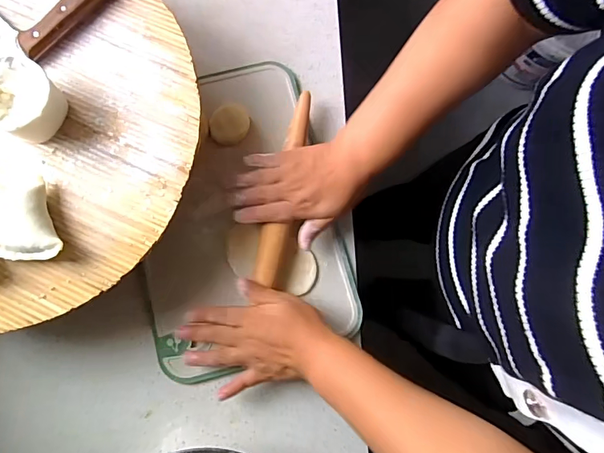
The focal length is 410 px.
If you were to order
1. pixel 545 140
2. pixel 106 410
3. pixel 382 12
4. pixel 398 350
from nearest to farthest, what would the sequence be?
pixel 545 140 < pixel 106 410 < pixel 398 350 < pixel 382 12

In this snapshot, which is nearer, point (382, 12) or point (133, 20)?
point (133, 20)

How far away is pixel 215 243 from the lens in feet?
1.705

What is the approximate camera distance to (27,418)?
48.4cm

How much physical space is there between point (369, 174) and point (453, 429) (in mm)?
246

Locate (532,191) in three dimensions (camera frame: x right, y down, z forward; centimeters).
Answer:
(14.1, -2.3, 27.9)

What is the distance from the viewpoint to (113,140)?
40.0 cm

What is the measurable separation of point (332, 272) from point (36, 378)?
391 mm

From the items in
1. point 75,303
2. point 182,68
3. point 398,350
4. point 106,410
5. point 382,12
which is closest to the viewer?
point 75,303

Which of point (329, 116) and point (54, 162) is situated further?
point (329, 116)

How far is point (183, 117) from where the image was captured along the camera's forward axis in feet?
1.350

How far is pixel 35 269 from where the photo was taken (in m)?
0.376

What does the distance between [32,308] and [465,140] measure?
0.664m

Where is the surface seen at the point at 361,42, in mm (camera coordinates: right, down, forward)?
(291, -941, 2080)

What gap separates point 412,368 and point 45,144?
1111 millimetres

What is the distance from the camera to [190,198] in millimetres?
523

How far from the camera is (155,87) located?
0.412m

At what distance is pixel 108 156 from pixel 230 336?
0.787ft

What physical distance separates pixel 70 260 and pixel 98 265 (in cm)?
2.9

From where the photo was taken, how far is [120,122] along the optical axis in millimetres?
403

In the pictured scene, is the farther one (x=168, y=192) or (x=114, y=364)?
(x=114, y=364)

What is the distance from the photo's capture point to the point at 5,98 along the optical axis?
0.356 metres

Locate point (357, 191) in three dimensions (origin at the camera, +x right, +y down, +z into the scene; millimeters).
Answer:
(60, -42, 478)
